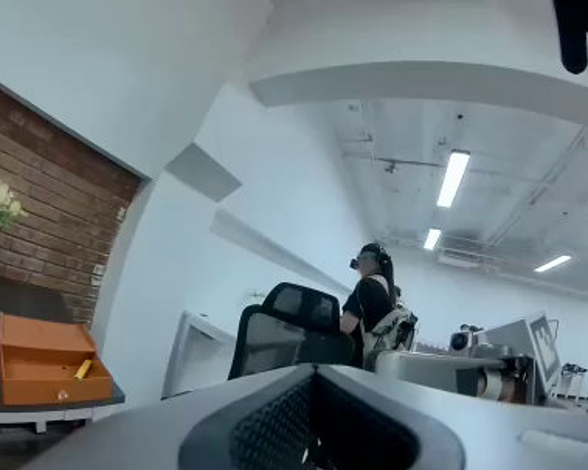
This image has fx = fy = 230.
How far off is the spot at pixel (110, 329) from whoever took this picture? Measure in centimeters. I'd say 66.4 centimeters.
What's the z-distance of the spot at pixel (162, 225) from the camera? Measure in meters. The depth is 0.813 meters.
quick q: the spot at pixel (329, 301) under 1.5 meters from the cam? Yep
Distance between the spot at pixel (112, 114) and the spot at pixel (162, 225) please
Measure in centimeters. It comes to 41.3 centimeters.
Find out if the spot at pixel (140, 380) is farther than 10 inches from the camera Yep
